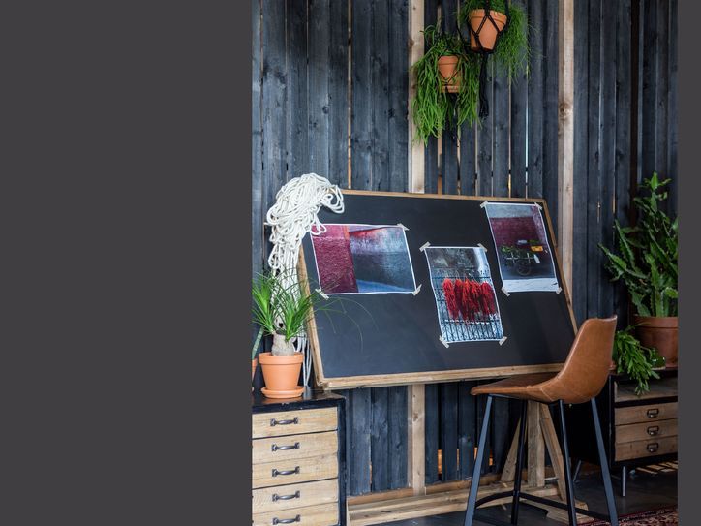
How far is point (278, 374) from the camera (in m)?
3.496
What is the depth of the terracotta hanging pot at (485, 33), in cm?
423.4
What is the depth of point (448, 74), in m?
4.262
